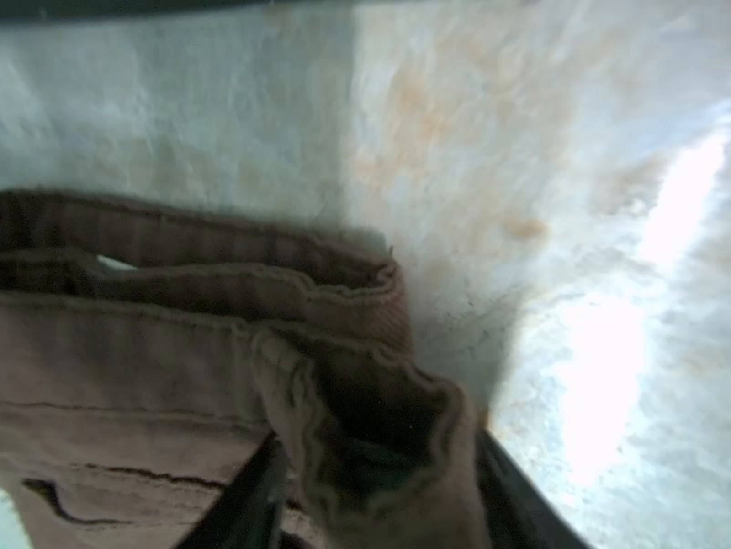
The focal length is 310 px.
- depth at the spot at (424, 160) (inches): 2.6
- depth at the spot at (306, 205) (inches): 3.2
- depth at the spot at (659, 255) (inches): 2.4
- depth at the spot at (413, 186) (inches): 2.8
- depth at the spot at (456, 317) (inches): 3.2
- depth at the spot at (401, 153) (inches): 2.7
